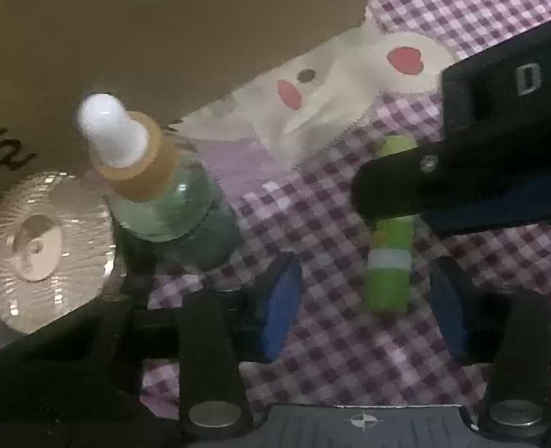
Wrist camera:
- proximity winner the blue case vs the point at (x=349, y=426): Not visible.
- white bulb position in the image: (x=118, y=138)
- the point at (x=122, y=99) to the point at (x=170, y=39) straight line (centimeters): 3.1
